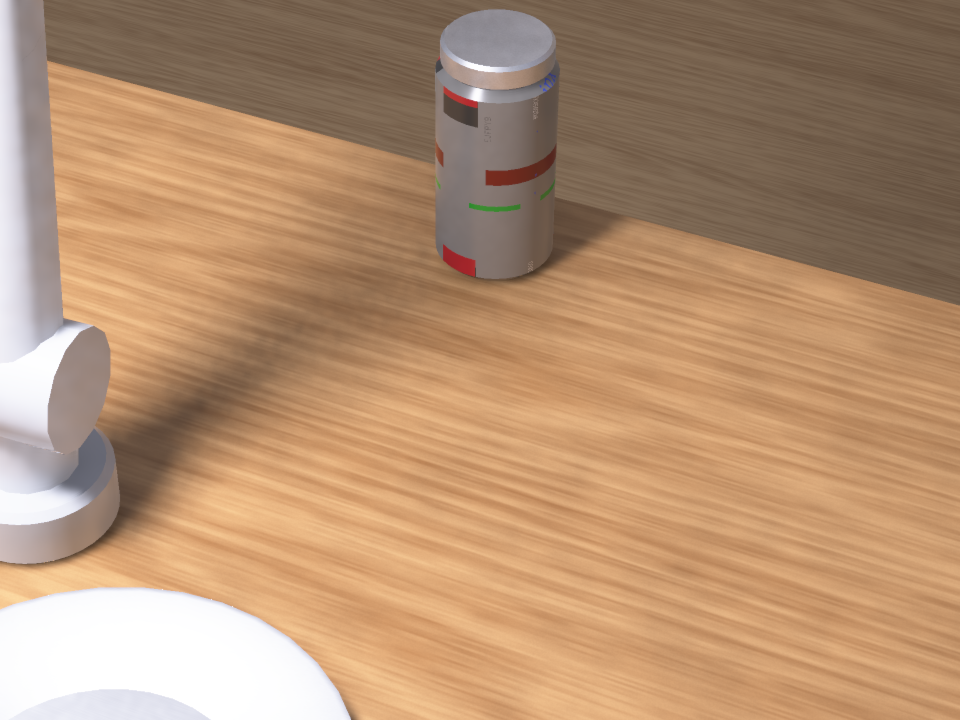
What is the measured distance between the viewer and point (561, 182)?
2531 mm

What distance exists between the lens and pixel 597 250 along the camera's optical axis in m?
1.316

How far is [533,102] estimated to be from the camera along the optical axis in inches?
47.79

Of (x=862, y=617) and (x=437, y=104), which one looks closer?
(x=862, y=617)

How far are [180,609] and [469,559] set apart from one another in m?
0.149

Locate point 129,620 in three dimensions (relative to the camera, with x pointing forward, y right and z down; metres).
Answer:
(1.063, -0.167, 0.124)

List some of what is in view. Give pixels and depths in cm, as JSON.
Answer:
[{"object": "jar", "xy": [496, 144], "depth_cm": 122.4}]

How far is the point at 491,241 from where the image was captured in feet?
4.158

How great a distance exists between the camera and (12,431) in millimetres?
1062

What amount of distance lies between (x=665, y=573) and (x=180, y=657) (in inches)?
9.62

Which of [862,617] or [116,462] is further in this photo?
[116,462]

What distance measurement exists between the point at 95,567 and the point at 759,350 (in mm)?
390

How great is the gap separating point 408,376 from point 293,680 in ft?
0.798

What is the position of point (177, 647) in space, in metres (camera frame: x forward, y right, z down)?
(1.055, -0.143, 0.136)

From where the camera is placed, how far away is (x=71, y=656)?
1.052 meters

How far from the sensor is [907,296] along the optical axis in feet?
4.219

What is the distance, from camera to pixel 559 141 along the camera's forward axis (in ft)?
8.508

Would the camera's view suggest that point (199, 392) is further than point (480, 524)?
Yes
